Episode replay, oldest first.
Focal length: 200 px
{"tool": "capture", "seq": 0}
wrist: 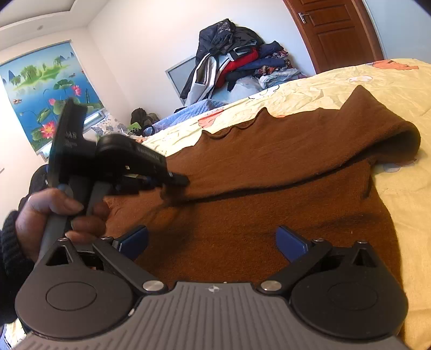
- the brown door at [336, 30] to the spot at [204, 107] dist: 7 feet
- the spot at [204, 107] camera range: 3 feet
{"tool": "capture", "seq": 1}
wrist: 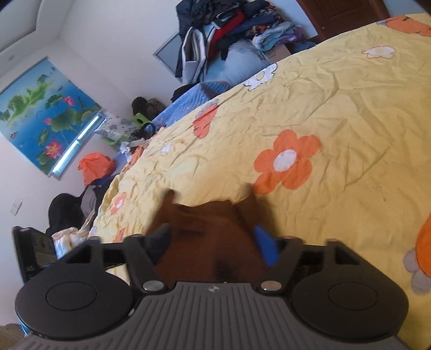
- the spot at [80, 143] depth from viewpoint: 7 feet
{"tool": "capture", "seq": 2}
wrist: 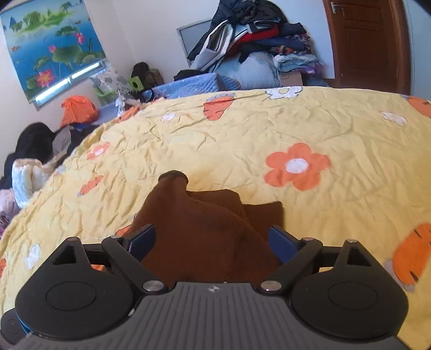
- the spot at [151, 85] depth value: 8 feet
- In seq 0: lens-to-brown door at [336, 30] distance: 5 feet
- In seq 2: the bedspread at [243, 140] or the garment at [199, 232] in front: the garment
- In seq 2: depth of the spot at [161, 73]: 9 feet
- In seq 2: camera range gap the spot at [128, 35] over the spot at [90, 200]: 6 feet
